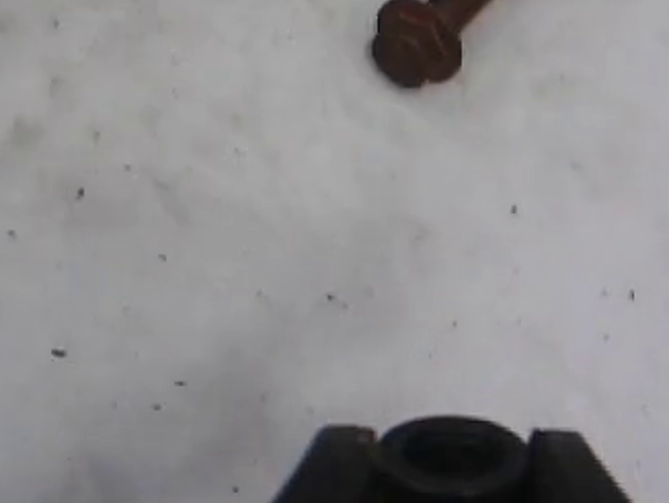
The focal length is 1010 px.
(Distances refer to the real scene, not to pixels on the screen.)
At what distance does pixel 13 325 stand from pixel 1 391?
1.1cm

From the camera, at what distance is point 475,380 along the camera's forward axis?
195mm

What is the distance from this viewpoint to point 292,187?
0.196 metres

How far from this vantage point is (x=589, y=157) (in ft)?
0.718

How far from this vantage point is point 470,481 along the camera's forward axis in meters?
0.103

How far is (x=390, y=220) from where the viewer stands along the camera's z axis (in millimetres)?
200

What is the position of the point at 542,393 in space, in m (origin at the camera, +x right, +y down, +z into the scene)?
(0.041, 0.028, 0.199)

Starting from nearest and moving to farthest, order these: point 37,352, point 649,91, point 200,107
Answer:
point 37,352 < point 200,107 < point 649,91

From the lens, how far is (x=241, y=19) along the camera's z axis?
0.669 feet

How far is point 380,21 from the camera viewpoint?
20.3 centimetres

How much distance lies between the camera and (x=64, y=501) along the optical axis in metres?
0.169

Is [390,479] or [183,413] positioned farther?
[183,413]

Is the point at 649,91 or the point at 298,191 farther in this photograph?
the point at 649,91

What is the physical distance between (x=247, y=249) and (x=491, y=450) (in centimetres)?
8.9

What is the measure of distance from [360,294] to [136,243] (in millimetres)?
42

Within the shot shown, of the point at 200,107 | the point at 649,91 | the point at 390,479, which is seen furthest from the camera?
the point at 649,91

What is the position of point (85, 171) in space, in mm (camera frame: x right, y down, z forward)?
(-44, -14, 185)

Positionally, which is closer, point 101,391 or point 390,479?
point 390,479

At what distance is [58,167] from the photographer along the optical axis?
0.604 feet

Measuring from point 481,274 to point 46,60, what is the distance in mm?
91

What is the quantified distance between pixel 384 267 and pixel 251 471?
4.6 centimetres

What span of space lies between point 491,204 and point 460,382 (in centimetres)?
3.9

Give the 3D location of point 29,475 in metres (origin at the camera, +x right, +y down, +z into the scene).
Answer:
(-0.048, 0.035, 0.168)
